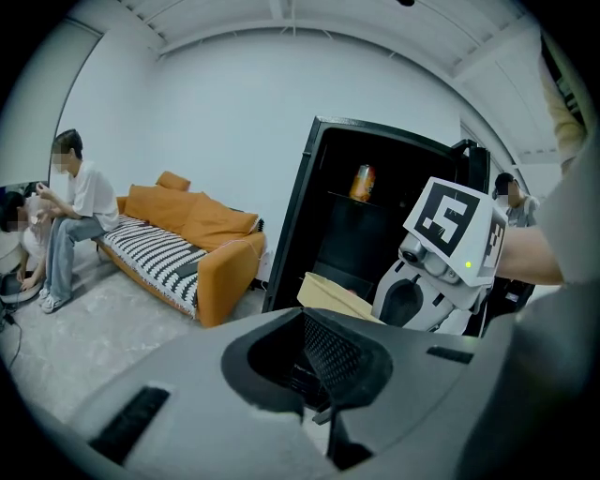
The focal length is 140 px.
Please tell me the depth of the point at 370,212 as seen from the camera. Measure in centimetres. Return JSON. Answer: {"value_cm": 52.5}
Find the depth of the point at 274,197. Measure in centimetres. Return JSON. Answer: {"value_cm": 101.0}
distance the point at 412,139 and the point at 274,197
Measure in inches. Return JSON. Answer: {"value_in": 35.8}
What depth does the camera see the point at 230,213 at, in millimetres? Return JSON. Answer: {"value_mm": 910}
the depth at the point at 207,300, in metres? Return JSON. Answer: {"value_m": 0.506}
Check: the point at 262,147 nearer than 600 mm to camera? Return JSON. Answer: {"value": false}
